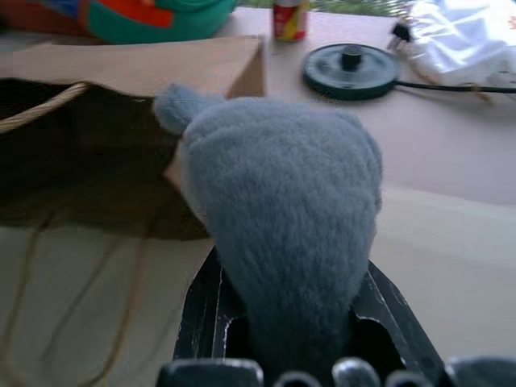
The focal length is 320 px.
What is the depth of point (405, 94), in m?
0.350
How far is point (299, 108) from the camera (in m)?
0.078
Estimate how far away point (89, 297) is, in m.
0.204
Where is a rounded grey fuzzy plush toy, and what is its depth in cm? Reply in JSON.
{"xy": [282, 177], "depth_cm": 6.1}
